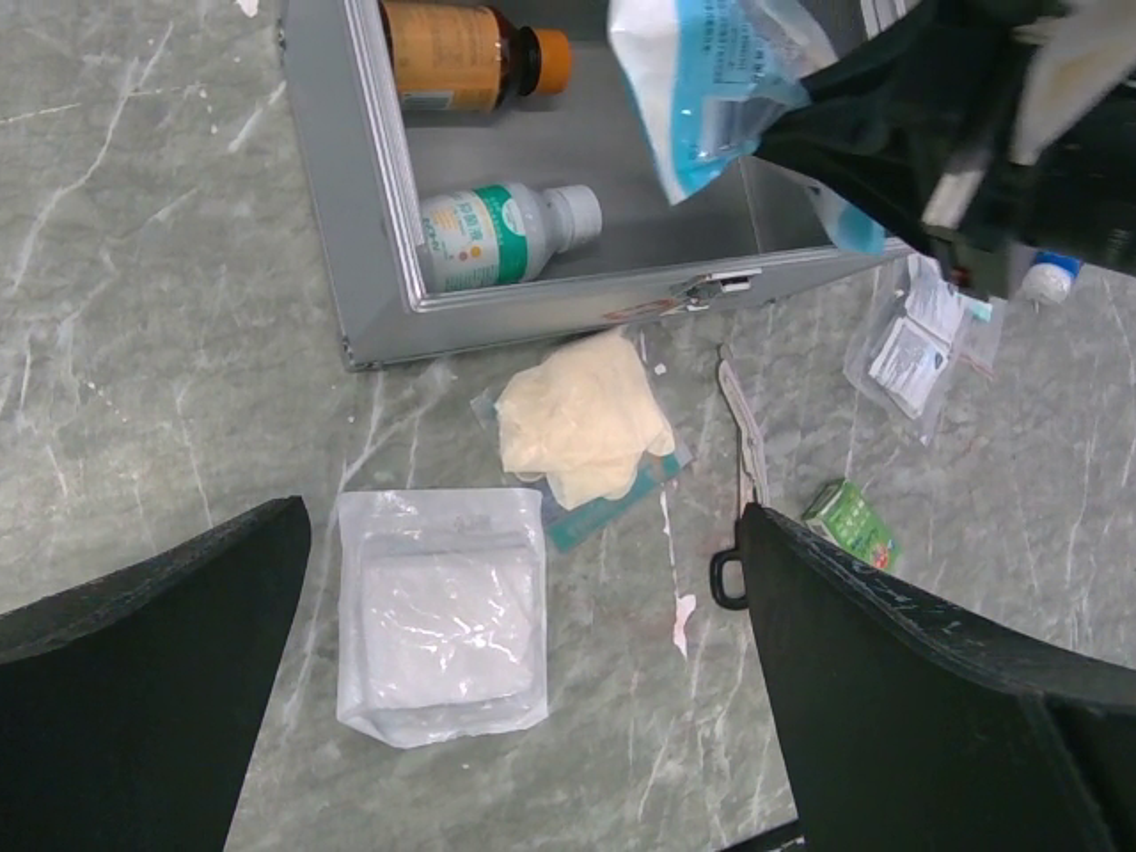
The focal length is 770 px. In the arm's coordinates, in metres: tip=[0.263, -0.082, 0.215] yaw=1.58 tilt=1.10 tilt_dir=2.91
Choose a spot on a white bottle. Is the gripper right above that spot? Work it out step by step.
White bottle: at (499, 226)
Going straight down, the gripper lands at: (340, 536)
Error right in the image ≈ 0.051 m
Error up in the image ≈ 0.130 m
Image right, in the arm's axes = (cos(yaw), sin(yaw)) = (cos(1.58), sin(1.58)) = (-0.009, 1.000)
Image up, in the arm's axes = (-sin(yaw), cos(yaw)) = (-1.000, -0.009)
Move = error right × image right + error up × image up = 0.051 × (-0.009, 1.000) + 0.130 × (-1.000, -0.009) = (-0.130, 0.050) m
New position = tip + move = (0.263, -0.082) + (-0.130, 0.050) = (0.133, -0.032) m
Length of the move = √((-0.130)² + 0.050²) = 0.139 m
Lined up (within 0.02 m)? 0.139 ≥ 0.02, so no
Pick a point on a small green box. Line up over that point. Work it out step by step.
Small green box: at (844, 519)
Going straight down, the gripper lands at: (340, 536)
Error right in the image ≈ 0.272 m
Error up in the image ≈ 0.012 m
Image right, in the arm's axes = (cos(yaw), sin(yaw)) = (cos(1.58), sin(1.58)) = (-0.009, 1.000)
Image up, in the arm's axes = (-sin(yaw), cos(yaw)) = (-1.000, -0.009)
Move = error right × image right + error up × image up = 0.272 × (-0.009, 1.000) + 0.012 × (-1.000, -0.009) = (-0.014, 0.272) m
New position = tip + move = (0.263, -0.082) + (-0.014, 0.272) = (0.249, 0.190) m
Length of the move = √((-0.014)² + 0.272²) = 0.272 m
Lined up before moving (within 0.02 m)? 0.272 ≥ 0.02, so no
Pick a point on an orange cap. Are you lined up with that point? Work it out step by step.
Orange cap: at (551, 36)
Going straight down, the gripper lands at: (340, 536)
Error right in the image ≈ 0.075 m
Error up in the image ≈ 0.228 m
Image right, in the arm's axes = (cos(yaw), sin(yaw)) = (cos(1.58), sin(1.58)) = (-0.009, 1.000)
Image up, in the arm's axes = (-sin(yaw), cos(yaw)) = (-1.000, -0.009)
Move = error right × image right + error up × image up = 0.075 × (-0.009, 1.000) + 0.228 × (-1.000, -0.009) = (-0.229, 0.073) m
New position = tip + move = (0.263, -0.082) + (-0.229, 0.073) = (0.034, -0.009) m
Length of the move = √((-0.229)² + 0.073²) = 0.240 m
Lined up (within 0.02 m)? 0.240 ≥ 0.02, so no
